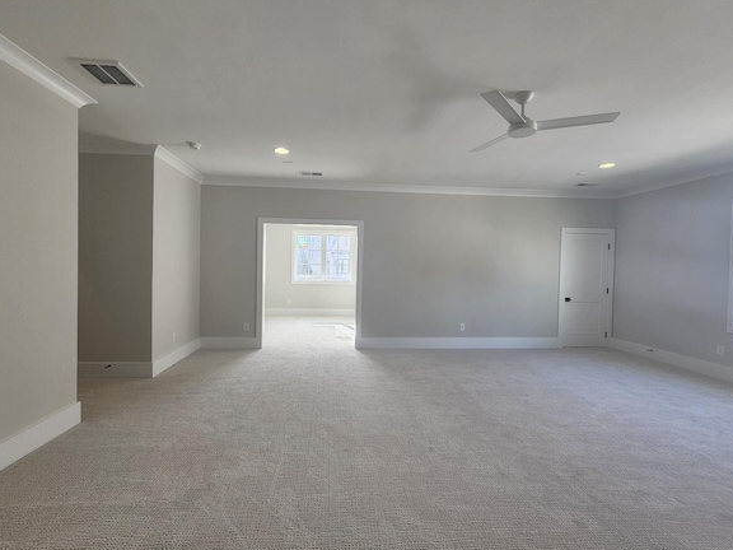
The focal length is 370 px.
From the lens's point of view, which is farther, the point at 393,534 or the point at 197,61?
the point at 197,61

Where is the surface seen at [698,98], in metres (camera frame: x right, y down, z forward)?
(2.38, -1.27, 2.64)

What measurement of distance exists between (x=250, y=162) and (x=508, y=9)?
361 cm

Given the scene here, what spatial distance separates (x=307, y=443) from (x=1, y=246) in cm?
234

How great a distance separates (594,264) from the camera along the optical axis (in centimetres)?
629

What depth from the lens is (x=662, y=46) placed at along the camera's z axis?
6.64ft

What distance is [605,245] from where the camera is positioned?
248 inches

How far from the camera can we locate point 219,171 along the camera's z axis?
17.0 ft

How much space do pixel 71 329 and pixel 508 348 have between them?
18.8 ft

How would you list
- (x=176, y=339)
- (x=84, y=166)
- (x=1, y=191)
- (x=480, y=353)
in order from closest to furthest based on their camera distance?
1. (x=1, y=191)
2. (x=84, y=166)
3. (x=176, y=339)
4. (x=480, y=353)

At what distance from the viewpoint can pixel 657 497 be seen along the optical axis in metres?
2.17

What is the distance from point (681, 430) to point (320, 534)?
122 inches

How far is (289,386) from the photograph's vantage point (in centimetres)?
400

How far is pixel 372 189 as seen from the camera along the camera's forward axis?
19.3 feet

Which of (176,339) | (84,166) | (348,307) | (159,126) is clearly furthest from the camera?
(348,307)

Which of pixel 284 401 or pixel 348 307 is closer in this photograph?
pixel 284 401

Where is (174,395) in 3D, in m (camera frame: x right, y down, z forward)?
(-1.91, 1.19, 3.65)

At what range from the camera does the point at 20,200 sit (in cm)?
238

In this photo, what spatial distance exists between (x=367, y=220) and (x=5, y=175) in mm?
4288

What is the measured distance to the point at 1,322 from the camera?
2.25m

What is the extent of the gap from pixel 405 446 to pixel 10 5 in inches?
135

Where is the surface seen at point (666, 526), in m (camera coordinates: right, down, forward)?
(1.55, 1.30, 1.93)
